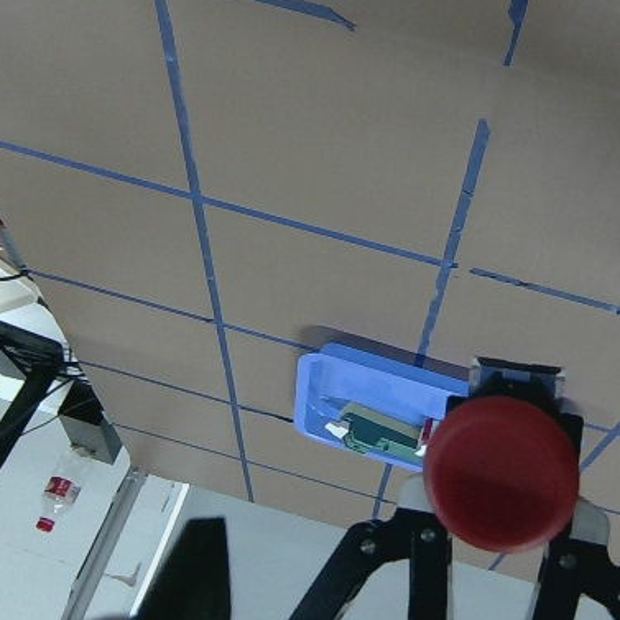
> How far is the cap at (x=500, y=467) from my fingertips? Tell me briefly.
The gap between the jaw tips and the cap at (x=500, y=467) is about 0.040 m.
